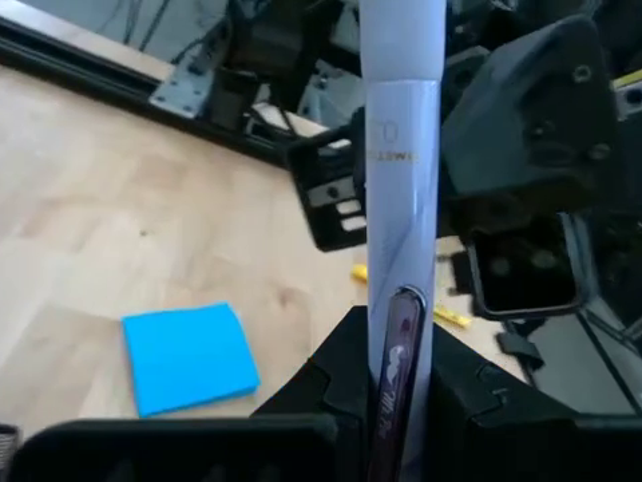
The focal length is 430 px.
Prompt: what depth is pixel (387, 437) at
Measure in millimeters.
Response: approx. 71 millimeters

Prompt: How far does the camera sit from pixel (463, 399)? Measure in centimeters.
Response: approx. 6.0 centimeters

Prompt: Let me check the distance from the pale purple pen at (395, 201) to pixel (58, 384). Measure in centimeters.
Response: approx. 26.3 centimeters

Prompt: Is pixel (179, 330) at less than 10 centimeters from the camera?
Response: no

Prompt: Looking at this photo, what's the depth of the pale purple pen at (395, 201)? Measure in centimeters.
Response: approx. 6.9 centimeters

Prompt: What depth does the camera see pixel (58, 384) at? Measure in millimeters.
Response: approx. 254 millimeters

